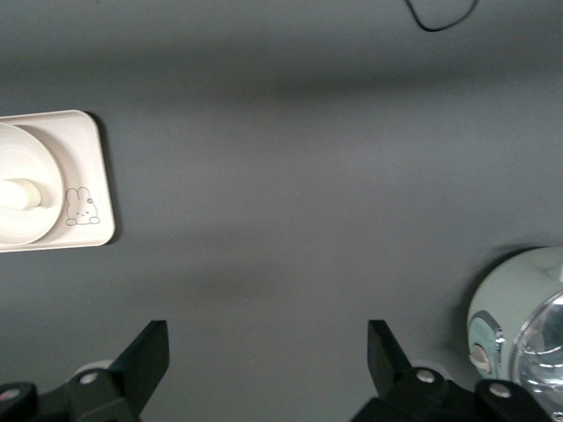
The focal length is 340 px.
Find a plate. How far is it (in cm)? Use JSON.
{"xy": [34, 223], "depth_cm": 58.2}
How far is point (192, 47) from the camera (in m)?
0.516
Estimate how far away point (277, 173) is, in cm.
54.3
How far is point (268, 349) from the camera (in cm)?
59.9
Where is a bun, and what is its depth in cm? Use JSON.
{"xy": [18, 196], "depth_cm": 56.2}
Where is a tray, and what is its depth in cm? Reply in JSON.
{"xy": [88, 171], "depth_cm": 55.9}
